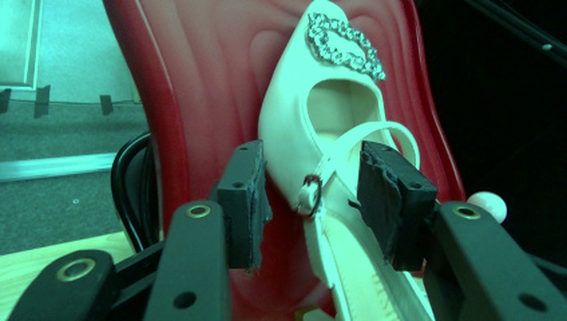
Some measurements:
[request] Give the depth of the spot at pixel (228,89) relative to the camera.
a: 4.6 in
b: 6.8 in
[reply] b
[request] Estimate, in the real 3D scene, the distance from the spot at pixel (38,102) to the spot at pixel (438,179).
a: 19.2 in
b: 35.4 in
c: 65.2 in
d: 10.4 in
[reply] c
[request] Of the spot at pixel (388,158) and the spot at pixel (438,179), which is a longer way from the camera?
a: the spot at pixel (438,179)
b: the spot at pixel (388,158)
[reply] a
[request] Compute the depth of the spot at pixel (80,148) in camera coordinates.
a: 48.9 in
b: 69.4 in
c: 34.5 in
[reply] a
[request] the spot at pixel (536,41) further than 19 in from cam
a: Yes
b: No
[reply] a
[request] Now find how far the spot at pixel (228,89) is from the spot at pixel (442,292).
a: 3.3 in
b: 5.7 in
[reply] b
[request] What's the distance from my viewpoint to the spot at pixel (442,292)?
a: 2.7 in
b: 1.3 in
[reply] a
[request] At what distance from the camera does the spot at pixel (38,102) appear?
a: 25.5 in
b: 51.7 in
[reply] b
